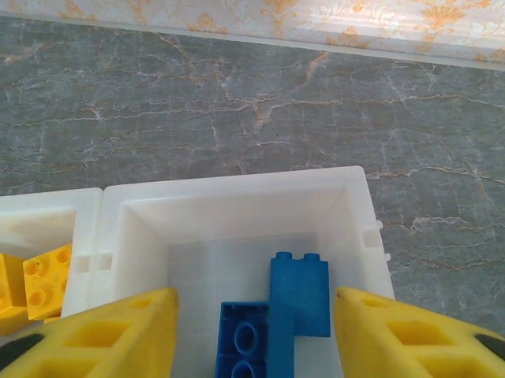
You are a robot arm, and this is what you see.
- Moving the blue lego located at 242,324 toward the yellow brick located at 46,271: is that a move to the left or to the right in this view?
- left
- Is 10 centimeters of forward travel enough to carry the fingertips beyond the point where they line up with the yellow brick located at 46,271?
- yep
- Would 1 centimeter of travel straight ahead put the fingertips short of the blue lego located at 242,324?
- yep
